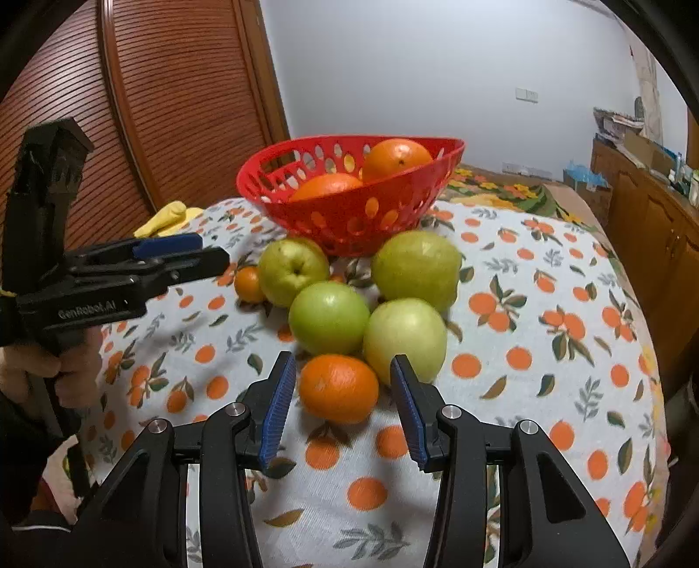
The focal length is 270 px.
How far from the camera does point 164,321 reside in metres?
0.25

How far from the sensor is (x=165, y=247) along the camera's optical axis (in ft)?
0.59

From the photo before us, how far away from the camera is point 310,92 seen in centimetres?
179.6

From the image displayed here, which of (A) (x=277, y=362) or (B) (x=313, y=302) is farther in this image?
(B) (x=313, y=302)

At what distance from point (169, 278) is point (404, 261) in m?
0.14

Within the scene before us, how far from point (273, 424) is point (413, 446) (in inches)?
1.80

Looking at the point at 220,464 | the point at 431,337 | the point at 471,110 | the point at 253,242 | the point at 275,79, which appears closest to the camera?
the point at 220,464

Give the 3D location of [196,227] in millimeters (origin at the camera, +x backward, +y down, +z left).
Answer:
(-427, -113, 265)

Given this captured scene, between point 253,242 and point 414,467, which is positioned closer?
point 414,467

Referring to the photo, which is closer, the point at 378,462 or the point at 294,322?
the point at 378,462

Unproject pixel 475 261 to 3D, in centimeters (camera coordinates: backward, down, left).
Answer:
(-23.8, -2.7, -12.9)

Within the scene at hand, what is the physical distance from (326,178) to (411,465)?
0.25 meters

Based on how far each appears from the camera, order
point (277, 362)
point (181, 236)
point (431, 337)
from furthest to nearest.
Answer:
1. point (181, 236)
2. point (431, 337)
3. point (277, 362)

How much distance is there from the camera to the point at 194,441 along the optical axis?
0.211 feet

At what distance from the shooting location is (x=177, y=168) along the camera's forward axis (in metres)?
0.78

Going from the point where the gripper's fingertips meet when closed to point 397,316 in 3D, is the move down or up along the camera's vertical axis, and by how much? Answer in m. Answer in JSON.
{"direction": "up", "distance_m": 0.022}

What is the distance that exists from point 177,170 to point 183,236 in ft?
2.83

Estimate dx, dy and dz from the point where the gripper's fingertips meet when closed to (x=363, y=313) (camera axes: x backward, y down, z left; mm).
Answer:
(-39, -22, -12)

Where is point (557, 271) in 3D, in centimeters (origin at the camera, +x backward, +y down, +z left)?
(-20.6, -1.8, -21.5)

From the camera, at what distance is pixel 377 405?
155 mm

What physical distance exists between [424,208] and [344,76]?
6.916 feet

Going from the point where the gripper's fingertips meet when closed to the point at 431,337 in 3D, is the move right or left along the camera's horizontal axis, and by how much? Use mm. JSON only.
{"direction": "right", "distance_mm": 46}

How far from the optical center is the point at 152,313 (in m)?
0.26

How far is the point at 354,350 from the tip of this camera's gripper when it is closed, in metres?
0.04

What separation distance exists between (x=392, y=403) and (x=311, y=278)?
0.334 feet

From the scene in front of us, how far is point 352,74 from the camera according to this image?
1584 mm

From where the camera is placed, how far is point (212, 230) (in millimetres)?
403
